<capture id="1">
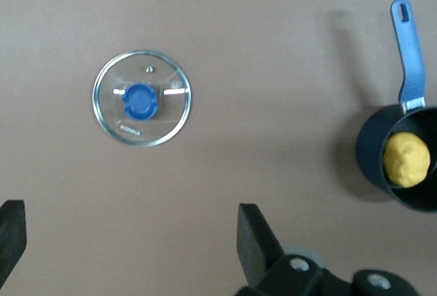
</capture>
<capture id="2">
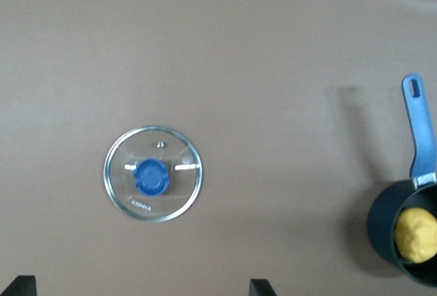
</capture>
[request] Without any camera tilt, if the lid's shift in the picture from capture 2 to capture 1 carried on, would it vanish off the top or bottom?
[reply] top
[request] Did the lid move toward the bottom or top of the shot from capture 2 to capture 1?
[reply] top
